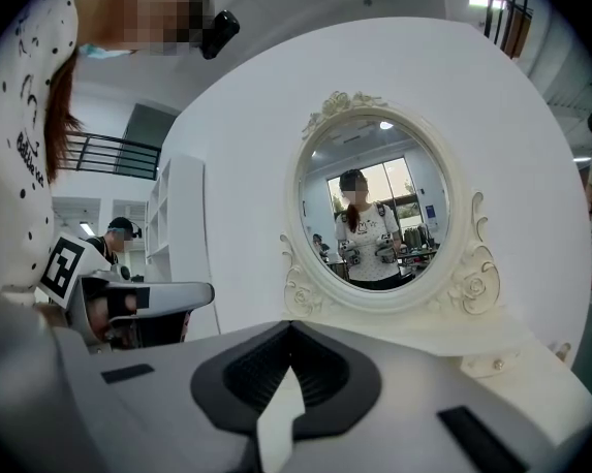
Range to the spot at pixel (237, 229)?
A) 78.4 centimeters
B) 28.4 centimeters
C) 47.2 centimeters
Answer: A)
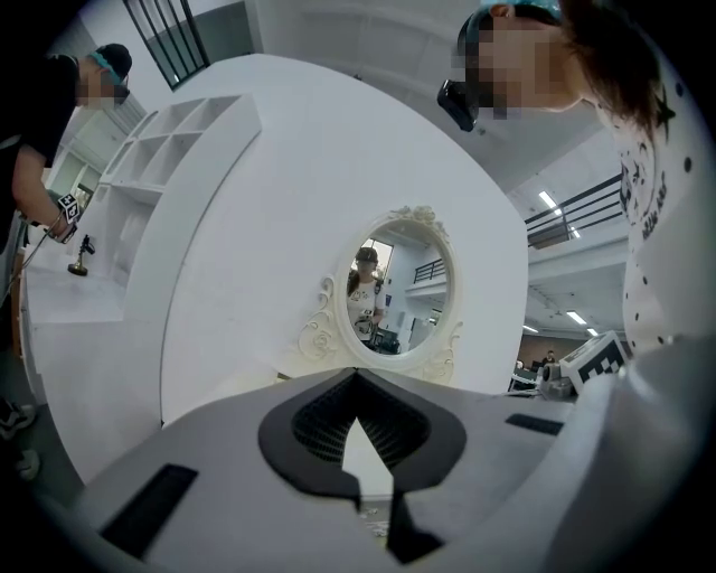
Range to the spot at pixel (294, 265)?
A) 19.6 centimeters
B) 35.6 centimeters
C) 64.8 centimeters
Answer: C)
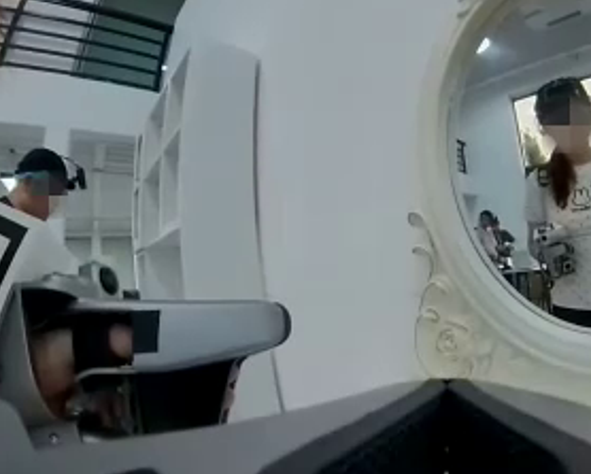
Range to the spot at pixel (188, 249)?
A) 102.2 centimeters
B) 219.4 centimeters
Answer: A)
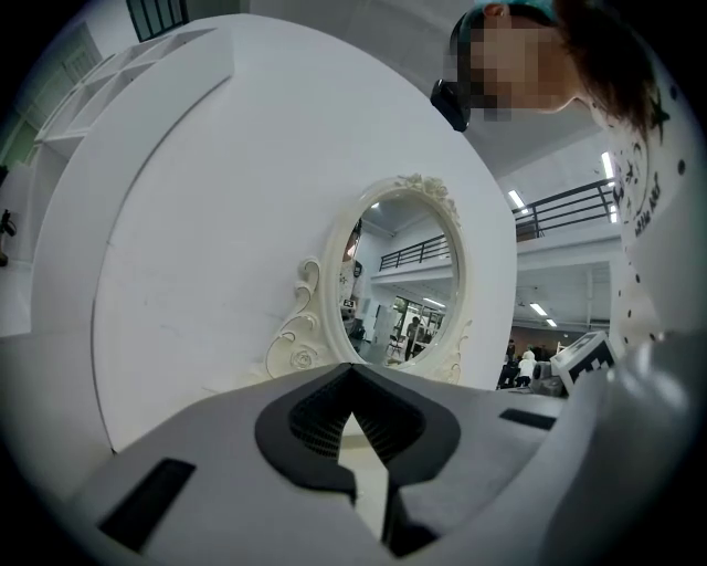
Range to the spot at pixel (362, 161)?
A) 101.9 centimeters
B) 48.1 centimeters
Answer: B)
